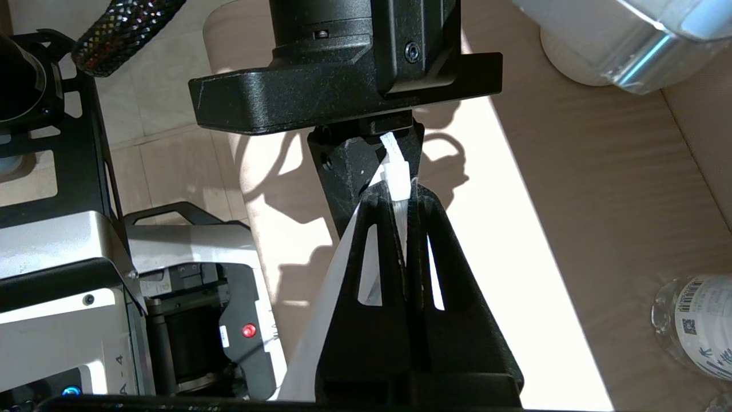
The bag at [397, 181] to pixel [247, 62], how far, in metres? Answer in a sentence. Taking depth into account, the bag at [397, 181] and pixel [247, 62] are 0.235 metres apart.
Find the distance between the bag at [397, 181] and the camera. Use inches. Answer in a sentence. The camera is separated from the bag at [397, 181] by 5.1 inches.
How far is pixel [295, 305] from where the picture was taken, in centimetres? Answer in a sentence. Along the camera's viewing axis, pixel [295, 305] is 26.6 centimetres out.
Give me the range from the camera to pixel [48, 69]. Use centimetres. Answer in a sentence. Along the camera's viewing axis, pixel [48, 69] is 42.8 centimetres out.
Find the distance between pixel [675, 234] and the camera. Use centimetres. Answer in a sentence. The distance between the lens and pixel [675, 234] is 28.7 centimetres.
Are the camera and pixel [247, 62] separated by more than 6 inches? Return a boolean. True
